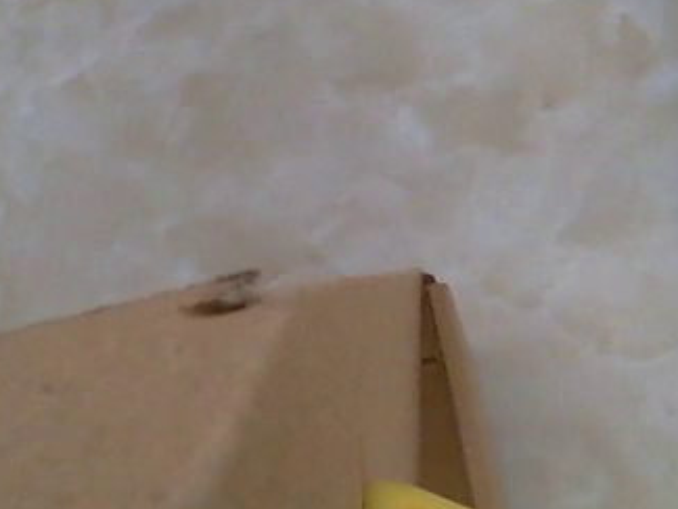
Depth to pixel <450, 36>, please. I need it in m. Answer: Approx. 0.271 metres
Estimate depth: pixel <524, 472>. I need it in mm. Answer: Approx. 228 millimetres
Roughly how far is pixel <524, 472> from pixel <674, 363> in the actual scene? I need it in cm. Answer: Approx. 5.1 centimetres
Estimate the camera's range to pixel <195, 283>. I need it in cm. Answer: Approx. 26.7 centimetres
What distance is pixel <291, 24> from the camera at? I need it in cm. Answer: Approx. 28.7 centimetres
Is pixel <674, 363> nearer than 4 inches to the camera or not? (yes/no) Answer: No
